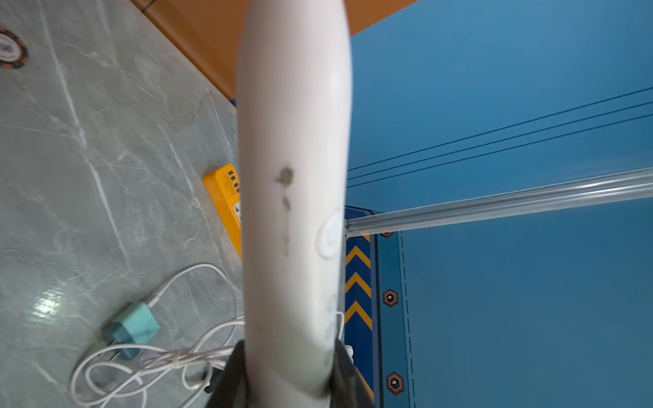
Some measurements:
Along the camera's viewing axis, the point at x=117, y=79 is 350 mm out.
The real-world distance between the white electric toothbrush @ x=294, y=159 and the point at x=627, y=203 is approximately 967 mm.
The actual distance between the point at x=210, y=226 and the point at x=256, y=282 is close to 434 mm.
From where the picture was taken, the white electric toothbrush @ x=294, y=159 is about 51 mm away.
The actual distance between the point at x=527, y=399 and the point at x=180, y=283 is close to 735 mm.
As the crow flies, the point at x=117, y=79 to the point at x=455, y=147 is 654 mm.
